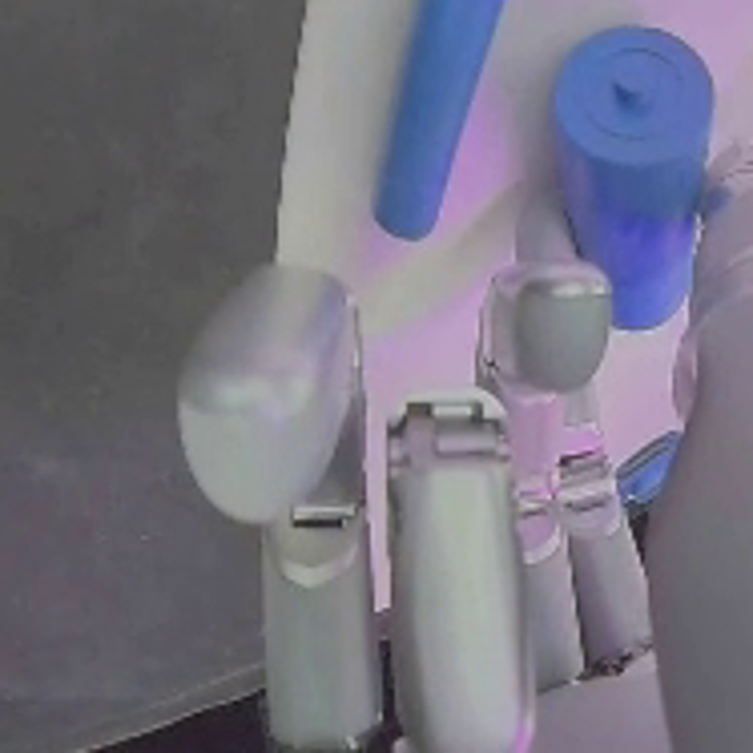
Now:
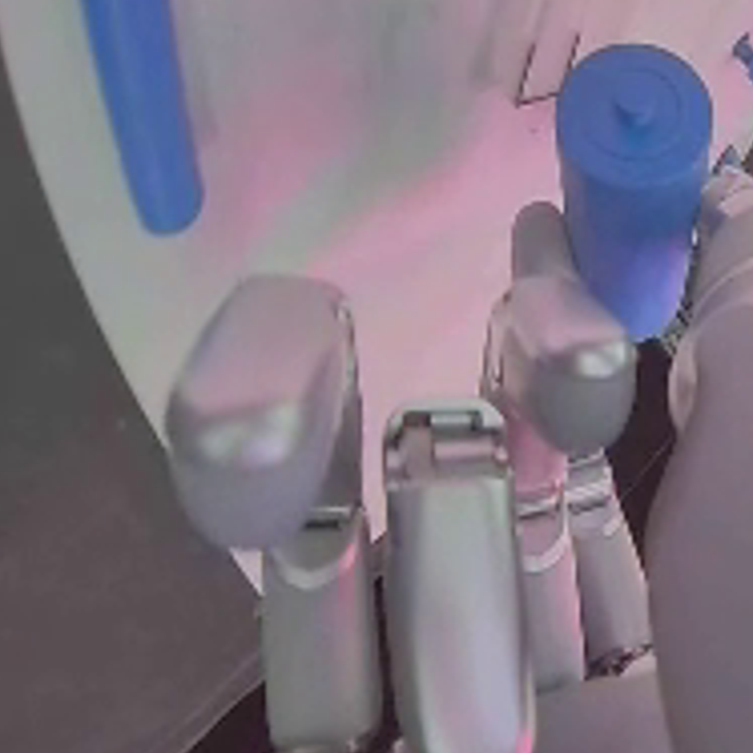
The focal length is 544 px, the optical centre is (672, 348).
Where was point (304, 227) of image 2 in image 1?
[483, 284]
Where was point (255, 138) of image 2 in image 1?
[484, 188]
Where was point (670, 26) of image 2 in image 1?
out of view
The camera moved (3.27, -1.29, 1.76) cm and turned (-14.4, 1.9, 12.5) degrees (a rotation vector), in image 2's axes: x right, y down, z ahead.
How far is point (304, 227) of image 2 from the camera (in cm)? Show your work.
Match in image 1: (483, 284)
Lens distortion: too large to triangulate
Depth by eye ≈ 12.4 cm
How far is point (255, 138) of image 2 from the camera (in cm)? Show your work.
Match in image 1: (484, 188)
Lens distortion: too large to triangulate
Depth by eye ≈ 9.5 cm
